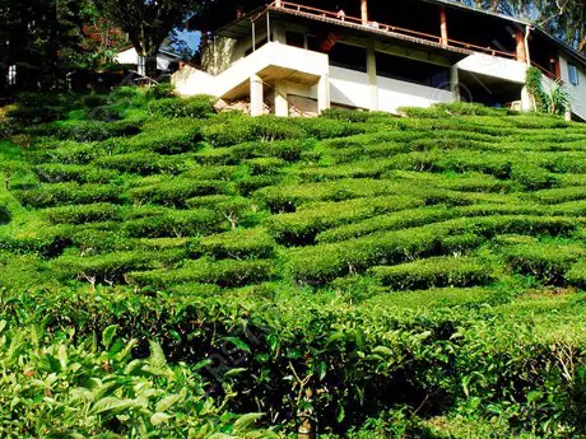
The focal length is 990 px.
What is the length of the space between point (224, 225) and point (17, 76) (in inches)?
524

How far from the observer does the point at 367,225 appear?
633 inches

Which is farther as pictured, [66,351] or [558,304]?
[558,304]

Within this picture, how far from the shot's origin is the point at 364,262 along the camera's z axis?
1479 centimetres

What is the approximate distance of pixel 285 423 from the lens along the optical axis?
6.19 metres

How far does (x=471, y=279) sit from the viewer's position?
14.1m

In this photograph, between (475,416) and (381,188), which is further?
(381,188)

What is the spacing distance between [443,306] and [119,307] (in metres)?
6.34

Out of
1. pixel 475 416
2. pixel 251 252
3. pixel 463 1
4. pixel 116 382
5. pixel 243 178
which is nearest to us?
pixel 116 382

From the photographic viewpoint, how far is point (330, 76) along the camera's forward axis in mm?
26984

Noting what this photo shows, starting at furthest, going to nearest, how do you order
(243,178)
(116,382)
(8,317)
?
(243,178), (8,317), (116,382)

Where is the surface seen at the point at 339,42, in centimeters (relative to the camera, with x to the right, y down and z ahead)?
(132, -509, 2849)

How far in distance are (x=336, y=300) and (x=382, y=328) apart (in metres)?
1.56

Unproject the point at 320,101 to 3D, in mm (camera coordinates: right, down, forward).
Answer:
(707, -3118, 26087)

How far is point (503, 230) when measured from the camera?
637 inches

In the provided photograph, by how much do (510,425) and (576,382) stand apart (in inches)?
46.0

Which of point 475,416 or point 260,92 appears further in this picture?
point 260,92

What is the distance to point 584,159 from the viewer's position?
69.9 ft

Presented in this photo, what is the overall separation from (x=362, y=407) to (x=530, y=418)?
4.34 ft

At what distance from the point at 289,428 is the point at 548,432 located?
2012 millimetres

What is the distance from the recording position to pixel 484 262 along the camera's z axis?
1467 cm

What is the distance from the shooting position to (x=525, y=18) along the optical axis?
1462 inches

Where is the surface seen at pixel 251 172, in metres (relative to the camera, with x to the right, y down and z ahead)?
(-0.82, -0.93, 19.50)
